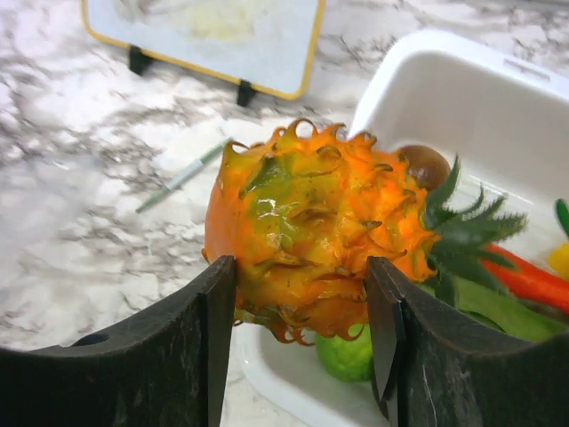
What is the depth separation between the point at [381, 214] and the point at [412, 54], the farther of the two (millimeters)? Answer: Just about 164mm.
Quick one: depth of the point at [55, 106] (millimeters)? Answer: It's roughly 513mm from the lens.
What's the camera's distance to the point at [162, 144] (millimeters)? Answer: About 479mm from the camera.
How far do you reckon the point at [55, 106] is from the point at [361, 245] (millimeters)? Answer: Looks like 512mm.
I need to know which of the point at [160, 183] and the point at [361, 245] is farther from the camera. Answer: My answer is the point at [160, 183].
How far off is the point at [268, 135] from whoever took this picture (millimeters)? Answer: Approximately 465mm.
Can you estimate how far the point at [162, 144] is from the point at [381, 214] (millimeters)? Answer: Roughly 391mm.
